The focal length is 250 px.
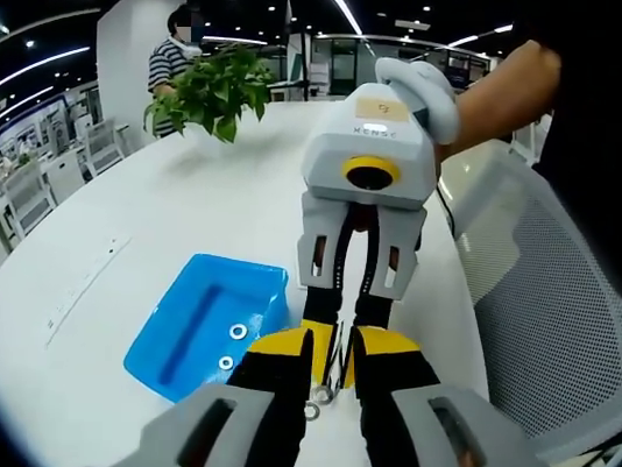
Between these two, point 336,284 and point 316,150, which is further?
point 336,284

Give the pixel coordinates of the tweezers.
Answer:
[334, 372]

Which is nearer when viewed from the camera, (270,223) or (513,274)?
(513,274)

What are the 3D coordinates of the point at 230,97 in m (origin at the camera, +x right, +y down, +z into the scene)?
(-0.211, -0.337, 0.528)

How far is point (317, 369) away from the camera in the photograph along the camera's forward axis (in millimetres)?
143

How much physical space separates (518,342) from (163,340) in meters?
0.390

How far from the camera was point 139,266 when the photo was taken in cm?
33.0

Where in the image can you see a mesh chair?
(536, 299)

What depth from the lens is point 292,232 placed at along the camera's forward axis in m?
0.393

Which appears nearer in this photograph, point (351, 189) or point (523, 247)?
point (351, 189)

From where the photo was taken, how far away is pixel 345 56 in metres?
4.817

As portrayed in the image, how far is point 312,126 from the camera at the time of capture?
3.224 ft

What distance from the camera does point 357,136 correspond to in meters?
0.099

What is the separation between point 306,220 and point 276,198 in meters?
0.331

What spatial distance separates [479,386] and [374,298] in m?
0.176

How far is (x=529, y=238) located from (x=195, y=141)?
1.101 metres

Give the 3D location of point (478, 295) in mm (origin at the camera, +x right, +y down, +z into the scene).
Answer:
(246, 97, 299)

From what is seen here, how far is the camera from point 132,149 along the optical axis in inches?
88.86

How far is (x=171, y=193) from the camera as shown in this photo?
0.523 meters
